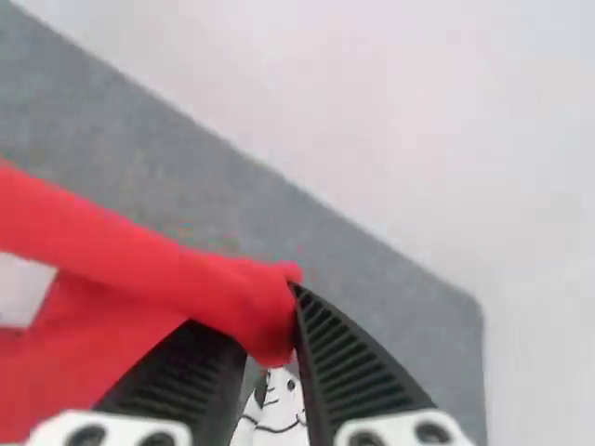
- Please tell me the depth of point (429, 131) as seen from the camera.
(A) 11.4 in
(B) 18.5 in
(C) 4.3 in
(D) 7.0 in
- B
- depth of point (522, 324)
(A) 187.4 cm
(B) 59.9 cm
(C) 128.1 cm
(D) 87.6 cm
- B
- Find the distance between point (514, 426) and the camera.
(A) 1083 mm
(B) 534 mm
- B
